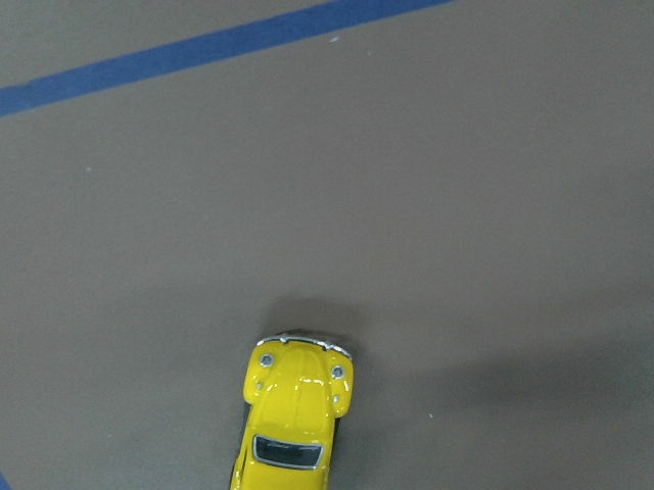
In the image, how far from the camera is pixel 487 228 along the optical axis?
0.676ft

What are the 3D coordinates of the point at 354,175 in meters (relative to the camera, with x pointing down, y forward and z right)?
(-0.030, 0.199, 0.011)

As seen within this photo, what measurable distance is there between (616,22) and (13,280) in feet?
0.898

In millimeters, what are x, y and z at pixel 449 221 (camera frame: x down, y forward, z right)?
(-11, 205, 53)

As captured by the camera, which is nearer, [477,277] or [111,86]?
[111,86]

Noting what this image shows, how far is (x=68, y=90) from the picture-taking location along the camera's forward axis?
18.7 cm

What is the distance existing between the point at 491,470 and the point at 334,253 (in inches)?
5.84

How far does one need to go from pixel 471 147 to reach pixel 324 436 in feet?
0.447

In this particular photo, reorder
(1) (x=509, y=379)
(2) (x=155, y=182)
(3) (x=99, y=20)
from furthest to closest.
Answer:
(1) (x=509, y=379)
(2) (x=155, y=182)
(3) (x=99, y=20)

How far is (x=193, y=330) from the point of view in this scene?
224mm

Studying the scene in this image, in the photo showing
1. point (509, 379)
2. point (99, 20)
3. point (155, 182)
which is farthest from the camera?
point (509, 379)

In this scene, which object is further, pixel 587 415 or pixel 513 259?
pixel 587 415

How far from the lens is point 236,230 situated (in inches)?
8.16

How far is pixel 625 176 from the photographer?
19.8cm

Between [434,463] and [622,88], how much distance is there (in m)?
0.198

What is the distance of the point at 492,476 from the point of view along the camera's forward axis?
0.253 metres

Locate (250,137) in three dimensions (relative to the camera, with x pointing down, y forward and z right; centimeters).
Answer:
(-4.5, 19.4, -3.1)

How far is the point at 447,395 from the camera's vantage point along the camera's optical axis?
235 millimetres

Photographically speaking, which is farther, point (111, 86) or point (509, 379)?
point (509, 379)

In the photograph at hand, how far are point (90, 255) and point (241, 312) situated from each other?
0.072 metres

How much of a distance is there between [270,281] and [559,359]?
14.4 cm

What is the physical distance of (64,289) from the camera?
0.217 meters

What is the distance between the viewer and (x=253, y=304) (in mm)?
220
